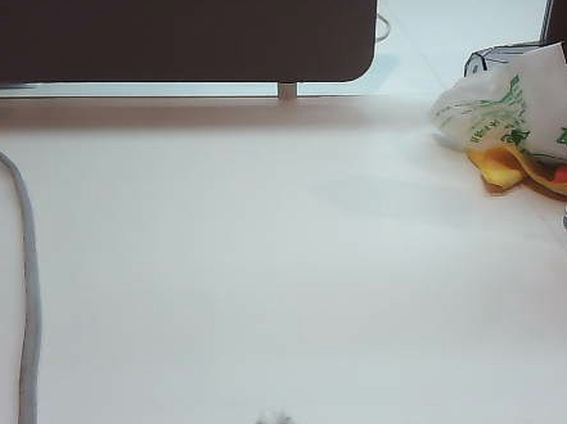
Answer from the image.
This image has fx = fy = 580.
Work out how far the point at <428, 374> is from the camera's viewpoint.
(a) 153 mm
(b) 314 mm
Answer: (b) 314 mm
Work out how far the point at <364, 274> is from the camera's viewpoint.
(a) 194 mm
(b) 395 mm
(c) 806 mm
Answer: (b) 395 mm
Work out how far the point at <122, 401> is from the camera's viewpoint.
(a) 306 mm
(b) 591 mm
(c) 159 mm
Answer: (a) 306 mm
